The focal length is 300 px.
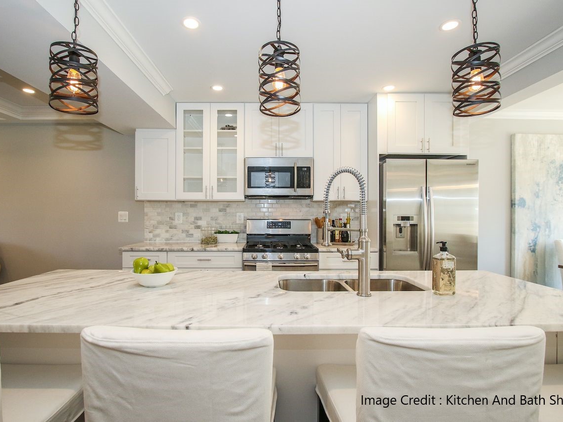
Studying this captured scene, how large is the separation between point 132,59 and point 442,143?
2998mm

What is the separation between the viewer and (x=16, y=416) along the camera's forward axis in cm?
91

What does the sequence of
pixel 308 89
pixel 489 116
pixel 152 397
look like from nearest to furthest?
pixel 152 397
pixel 308 89
pixel 489 116

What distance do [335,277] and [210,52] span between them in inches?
76.7

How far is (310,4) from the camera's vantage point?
1.80 metres

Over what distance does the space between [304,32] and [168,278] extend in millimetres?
1835

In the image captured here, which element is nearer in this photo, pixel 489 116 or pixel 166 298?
pixel 166 298

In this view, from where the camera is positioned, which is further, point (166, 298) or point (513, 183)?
point (513, 183)

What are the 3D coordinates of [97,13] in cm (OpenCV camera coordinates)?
(-109, -118, 177)

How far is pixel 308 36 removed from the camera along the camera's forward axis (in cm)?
212

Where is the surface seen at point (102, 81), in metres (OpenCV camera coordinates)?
(-1.29, -0.93, 2.15)

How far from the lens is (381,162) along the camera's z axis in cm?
324

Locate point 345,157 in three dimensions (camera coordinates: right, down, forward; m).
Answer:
(0.72, -0.61, 3.37)

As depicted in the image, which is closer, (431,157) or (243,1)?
(243,1)

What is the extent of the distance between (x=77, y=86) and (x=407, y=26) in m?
2.00

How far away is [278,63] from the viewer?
1319mm

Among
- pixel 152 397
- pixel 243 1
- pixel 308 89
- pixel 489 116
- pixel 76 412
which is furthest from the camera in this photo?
pixel 489 116

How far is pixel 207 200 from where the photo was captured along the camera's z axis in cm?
340

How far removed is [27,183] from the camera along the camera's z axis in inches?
146

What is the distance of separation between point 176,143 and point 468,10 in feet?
9.31

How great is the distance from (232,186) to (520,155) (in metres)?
3.53

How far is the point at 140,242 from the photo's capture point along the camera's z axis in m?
3.66

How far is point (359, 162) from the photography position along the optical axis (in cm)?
338
